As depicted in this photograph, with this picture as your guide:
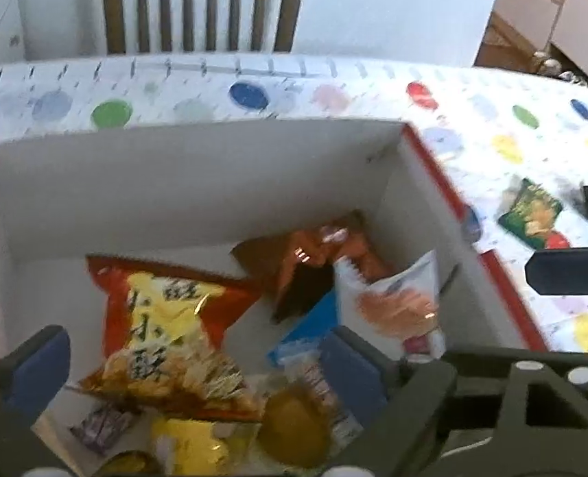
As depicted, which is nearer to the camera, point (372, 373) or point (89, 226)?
point (372, 373)

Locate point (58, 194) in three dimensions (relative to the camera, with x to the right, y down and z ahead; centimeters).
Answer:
(-14.6, -2.7, 29.5)

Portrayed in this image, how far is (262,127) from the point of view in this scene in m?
0.311

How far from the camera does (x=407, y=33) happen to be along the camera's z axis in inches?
52.16

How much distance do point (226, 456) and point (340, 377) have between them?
140 millimetres

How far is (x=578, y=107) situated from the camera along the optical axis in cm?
66.5

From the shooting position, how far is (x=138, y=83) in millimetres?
491

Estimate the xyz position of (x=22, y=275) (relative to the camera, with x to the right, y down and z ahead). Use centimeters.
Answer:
(-18.6, 2.8, 31.7)

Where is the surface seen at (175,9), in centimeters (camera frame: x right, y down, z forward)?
(-23.3, -47.5, 96.2)

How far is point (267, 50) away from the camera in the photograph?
1129mm

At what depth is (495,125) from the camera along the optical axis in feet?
1.866

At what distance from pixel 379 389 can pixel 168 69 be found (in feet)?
1.563

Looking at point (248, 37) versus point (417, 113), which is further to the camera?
point (248, 37)

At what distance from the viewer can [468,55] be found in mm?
1438

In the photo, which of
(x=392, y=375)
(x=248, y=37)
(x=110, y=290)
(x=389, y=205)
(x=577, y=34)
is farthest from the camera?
(x=577, y=34)

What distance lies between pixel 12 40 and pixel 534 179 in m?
0.978

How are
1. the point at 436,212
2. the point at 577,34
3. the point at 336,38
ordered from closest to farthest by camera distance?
1. the point at 436,212
2. the point at 336,38
3. the point at 577,34

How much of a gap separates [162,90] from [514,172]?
0.380 meters

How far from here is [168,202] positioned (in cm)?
32.9

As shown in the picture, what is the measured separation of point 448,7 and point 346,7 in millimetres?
318

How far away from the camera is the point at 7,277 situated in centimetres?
28.8

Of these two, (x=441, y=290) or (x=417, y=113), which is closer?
(x=441, y=290)
